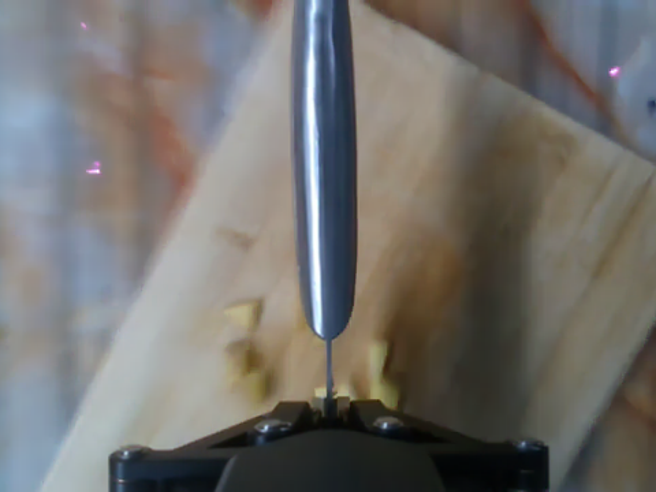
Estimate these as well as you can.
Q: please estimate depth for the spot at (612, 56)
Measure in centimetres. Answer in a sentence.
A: The spot at (612, 56) lies at roughly 31.6 cm from the camera.
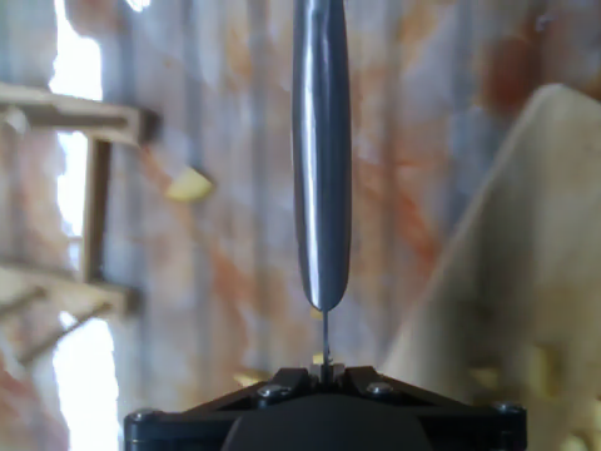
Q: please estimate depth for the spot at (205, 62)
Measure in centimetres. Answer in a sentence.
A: The spot at (205, 62) lies at roughly 34.1 cm from the camera.
